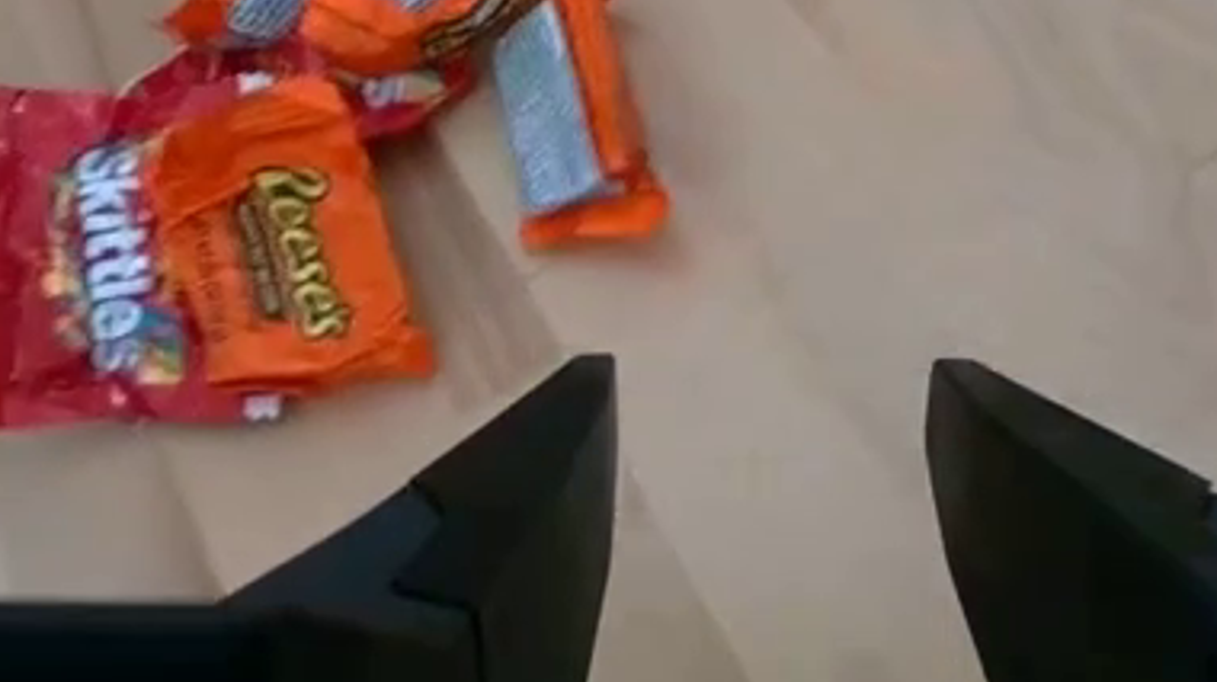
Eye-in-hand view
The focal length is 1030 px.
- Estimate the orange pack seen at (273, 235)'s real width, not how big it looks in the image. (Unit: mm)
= 48
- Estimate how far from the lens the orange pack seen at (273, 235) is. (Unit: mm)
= 238
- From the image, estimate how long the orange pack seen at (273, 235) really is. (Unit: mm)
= 68
